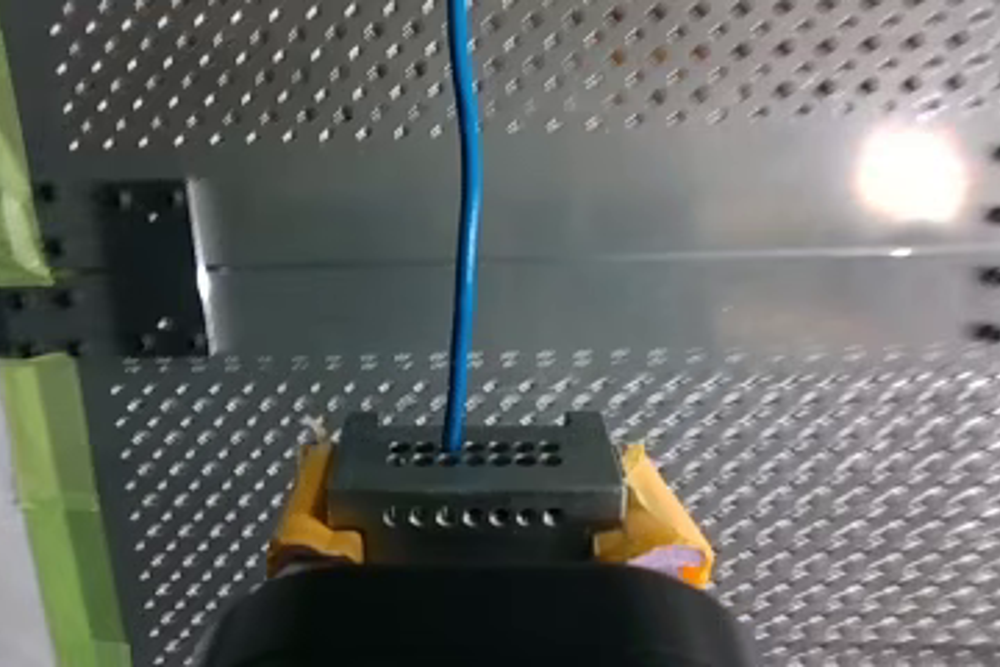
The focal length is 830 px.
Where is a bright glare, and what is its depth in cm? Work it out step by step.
Location: (912, 170)
Edge pixels: (856, 175), (965, 175)
Size in pixels = 965 - 856 = 109 px
Real size ≈ 5.1 cm
Depth = focal length * real size / size in pixels = 830 * 5.1 / 109 = 38.8 cm
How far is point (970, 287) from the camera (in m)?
0.42
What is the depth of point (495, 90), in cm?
42.6
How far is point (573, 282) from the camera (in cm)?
44.7
